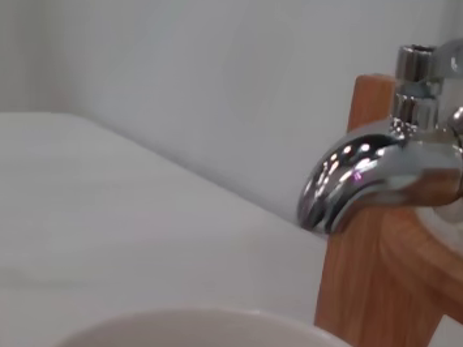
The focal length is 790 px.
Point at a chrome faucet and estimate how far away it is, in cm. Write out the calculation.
Location: (459, 162)
Endpoints: (418, 46), (428, 205)
Apparent size = √((428 - 418)² + (205 - 46)²) = 159 px
True size ≈ 4.4 cm
Distance = focal length · true size / apparent size = 790 · 4.4 / 159 = 21.9 cm
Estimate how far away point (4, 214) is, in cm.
48.9
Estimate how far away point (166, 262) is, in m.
0.452
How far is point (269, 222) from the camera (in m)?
0.545
